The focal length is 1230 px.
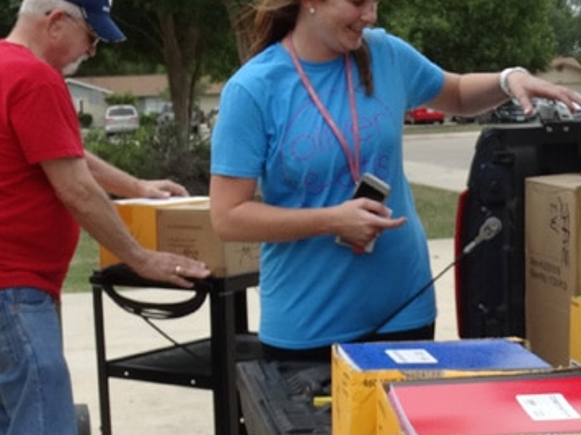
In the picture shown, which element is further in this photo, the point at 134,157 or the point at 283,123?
the point at 134,157

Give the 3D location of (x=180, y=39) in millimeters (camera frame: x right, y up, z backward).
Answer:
(-1784, 2880, -19831)

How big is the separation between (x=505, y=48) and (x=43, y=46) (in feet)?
186

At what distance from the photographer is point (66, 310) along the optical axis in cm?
790

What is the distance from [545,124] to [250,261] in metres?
1.15

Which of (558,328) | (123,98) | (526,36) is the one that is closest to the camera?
(558,328)

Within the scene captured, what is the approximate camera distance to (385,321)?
287 cm

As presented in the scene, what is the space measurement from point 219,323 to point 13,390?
0.61 meters

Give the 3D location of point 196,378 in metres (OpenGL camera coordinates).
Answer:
(-0.29, -0.50, -3.82)

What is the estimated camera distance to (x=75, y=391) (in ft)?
18.9

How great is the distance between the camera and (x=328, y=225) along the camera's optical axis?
8.75 ft

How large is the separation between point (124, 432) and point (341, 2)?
3052 mm

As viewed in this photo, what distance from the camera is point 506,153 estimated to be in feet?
9.08

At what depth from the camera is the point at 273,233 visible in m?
2.71

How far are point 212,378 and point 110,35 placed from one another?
3.54ft

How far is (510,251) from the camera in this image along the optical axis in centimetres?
281

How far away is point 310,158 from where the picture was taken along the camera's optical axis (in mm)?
2722

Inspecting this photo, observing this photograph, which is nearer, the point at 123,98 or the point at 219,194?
the point at 219,194

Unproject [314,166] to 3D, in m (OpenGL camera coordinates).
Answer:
(0.05, 0.11, -2.73)

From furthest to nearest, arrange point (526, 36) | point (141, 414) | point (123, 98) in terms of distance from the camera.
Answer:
point (123, 98)
point (526, 36)
point (141, 414)

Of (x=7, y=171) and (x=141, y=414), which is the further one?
(x=141, y=414)

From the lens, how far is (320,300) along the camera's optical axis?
9.40 ft

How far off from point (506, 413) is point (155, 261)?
180cm
